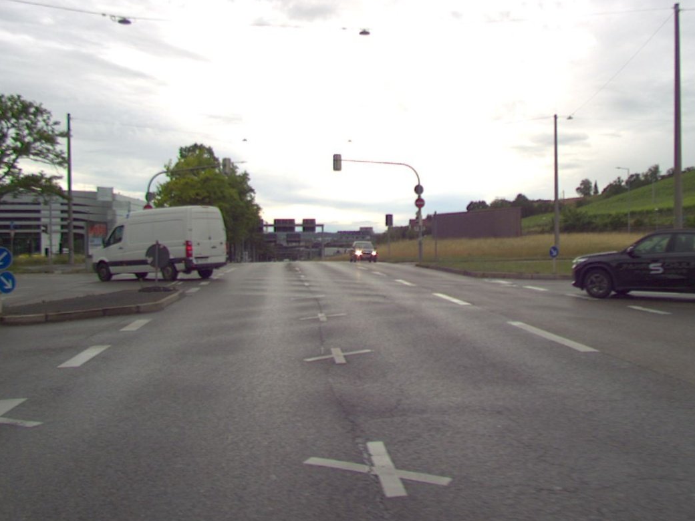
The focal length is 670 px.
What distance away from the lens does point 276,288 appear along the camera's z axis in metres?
18.9

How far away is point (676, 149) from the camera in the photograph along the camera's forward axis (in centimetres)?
2963

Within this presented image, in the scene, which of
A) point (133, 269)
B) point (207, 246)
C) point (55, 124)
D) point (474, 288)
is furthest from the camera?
point (55, 124)

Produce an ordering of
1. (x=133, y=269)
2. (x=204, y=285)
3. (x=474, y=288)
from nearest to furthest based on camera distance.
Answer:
1. (x=474, y=288)
2. (x=204, y=285)
3. (x=133, y=269)

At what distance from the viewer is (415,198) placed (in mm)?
38101

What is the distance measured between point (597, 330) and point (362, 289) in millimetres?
9011

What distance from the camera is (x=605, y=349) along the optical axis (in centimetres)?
842

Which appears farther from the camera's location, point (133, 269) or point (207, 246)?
point (133, 269)

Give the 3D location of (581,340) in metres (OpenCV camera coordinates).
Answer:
(3.26, 1.07, 9.13)

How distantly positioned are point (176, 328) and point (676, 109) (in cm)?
2671

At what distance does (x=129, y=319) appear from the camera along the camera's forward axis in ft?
41.7

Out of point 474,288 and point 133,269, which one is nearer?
point 474,288

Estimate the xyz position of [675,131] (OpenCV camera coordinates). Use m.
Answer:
(15.09, -5.71, 29.54)

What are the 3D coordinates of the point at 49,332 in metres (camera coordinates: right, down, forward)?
(-4.85, 1.14, 11.27)

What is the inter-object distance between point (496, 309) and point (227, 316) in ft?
17.1

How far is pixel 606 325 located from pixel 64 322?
9.55 metres

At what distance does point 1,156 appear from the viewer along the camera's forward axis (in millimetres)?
44612

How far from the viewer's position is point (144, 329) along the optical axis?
11.3 m

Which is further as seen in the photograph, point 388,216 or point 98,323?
point 388,216

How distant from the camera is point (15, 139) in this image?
5222 cm

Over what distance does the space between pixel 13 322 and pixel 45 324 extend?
0.54 m

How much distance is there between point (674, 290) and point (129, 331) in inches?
447

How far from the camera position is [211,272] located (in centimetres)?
2385
